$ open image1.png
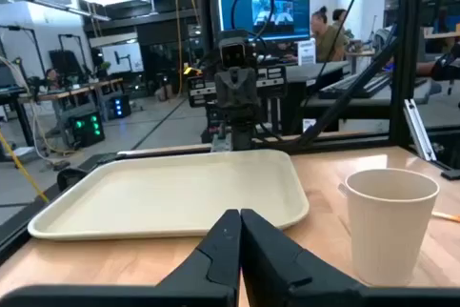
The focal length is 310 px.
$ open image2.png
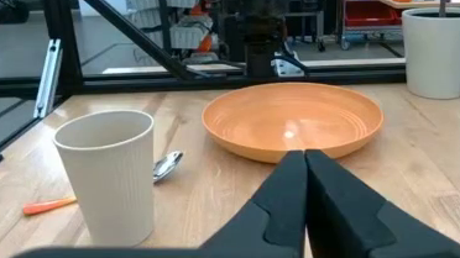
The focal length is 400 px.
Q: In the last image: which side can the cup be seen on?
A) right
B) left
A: B) left
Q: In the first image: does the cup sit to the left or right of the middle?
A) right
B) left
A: A) right
